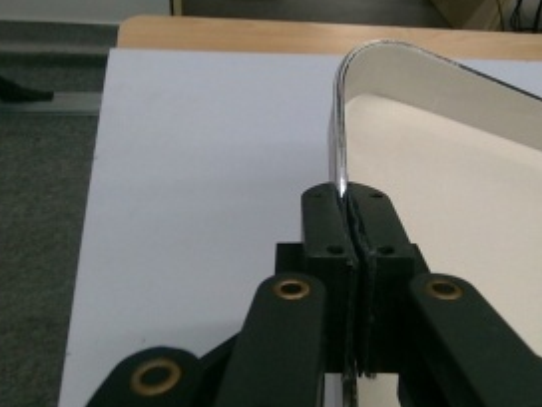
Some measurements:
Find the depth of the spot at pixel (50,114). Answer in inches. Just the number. 46.1
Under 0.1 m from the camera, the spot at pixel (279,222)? nope
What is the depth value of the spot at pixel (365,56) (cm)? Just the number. 18.5
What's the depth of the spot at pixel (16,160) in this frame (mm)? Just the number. 1058
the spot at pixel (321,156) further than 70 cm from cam nope
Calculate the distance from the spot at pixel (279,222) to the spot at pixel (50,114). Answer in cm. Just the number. 111.1
